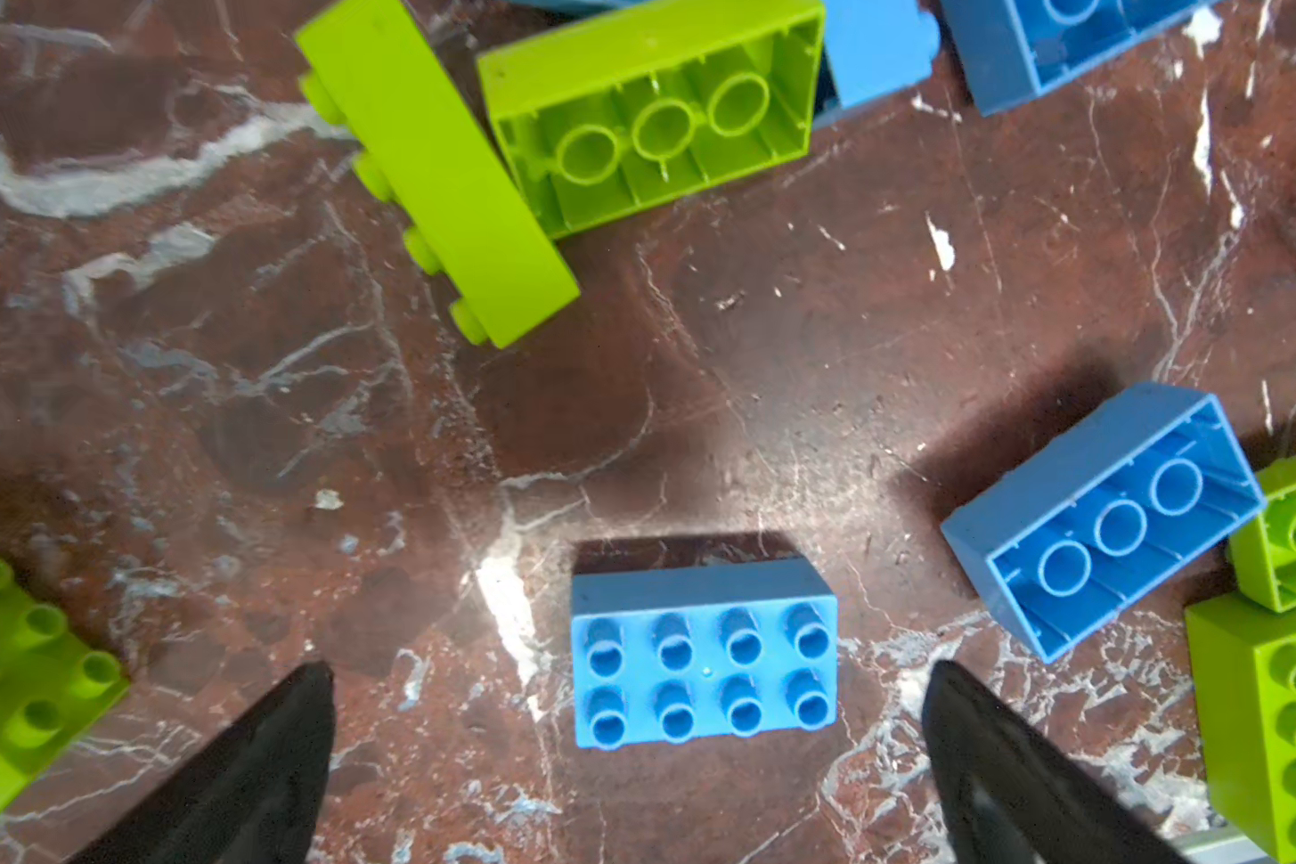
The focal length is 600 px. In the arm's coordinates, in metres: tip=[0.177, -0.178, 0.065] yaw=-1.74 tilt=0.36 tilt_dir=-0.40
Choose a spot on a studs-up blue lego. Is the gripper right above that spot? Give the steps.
Studs-up blue lego: at (704, 656)
Spot straight below the gripper: (599, 537)
Gap right in the image ≈ 0.024 m
Gap up in the image ≈ -0.020 m
Image right, in the arm's axes = (cos(yaw), sin(yaw)) = (cos(-1.74), sin(-1.74)) = (-0.168, -0.986)
Image up, in the arm's axes = (-sin(yaw), cos(yaw)) = (0.986, -0.168)
Move = gap right × image right + gap up × image up = 0.024 × (-0.168, -0.986) + (-0.020) × (0.986, -0.168) = (-0.024, -0.020) m
New position = tip + move = (0.177, -0.178) + (-0.024, -0.020) = (0.153, -0.198) m
Length of the move = √((-0.024)² + (-0.020)²) = 0.031 m
Lined up (within 0.02 m)? 0.031 ≥ 0.02, so no
